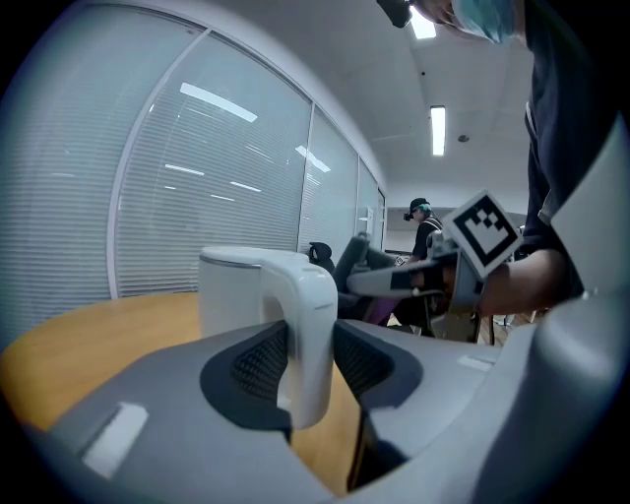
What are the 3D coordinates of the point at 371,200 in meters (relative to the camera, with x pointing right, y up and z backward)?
(1.063, 0.948, -2.570)

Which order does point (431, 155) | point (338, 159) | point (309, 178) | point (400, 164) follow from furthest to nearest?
point (400, 164), point (431, 155), point (338, 159), point (309, 178)

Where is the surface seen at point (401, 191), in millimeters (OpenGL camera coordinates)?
(2326, 1607, -3490)

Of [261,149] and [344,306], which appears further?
[261,149]

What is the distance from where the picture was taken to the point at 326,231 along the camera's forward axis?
1.441m

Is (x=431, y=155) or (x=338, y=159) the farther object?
(x=431, y=155)

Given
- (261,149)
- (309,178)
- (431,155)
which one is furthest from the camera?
(431,155)

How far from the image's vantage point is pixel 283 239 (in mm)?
1020

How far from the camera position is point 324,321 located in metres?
0.093

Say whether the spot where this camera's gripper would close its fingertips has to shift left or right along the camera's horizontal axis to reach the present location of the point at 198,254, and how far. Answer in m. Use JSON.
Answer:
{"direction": "left", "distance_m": 0.553}

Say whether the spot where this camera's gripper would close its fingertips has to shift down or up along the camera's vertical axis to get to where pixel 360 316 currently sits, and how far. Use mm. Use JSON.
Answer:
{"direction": "down", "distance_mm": 27}

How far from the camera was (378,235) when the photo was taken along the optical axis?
10.871 feet

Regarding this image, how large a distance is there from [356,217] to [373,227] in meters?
1.000

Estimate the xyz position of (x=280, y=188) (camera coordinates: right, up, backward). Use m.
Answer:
(-0.229, 0.424, -0.944)

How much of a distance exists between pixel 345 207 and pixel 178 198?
1581 millimetres

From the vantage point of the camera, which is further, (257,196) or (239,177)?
(257,196)

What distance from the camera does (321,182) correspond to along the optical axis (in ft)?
4.259

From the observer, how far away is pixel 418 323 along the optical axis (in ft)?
0.535

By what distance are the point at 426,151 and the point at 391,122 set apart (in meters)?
1.323

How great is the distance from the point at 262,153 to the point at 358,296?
38.62 inches

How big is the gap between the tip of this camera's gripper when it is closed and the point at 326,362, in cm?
3.2

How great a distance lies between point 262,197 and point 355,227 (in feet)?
4.897

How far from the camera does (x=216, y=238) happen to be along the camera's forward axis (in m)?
0.663

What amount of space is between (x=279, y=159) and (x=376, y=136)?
10.009 feet

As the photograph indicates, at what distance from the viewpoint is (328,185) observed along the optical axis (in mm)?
1390

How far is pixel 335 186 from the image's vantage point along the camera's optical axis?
59.01 inches

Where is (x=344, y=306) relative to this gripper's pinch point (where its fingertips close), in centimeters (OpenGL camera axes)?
(2.9, -1.5, -6.5)
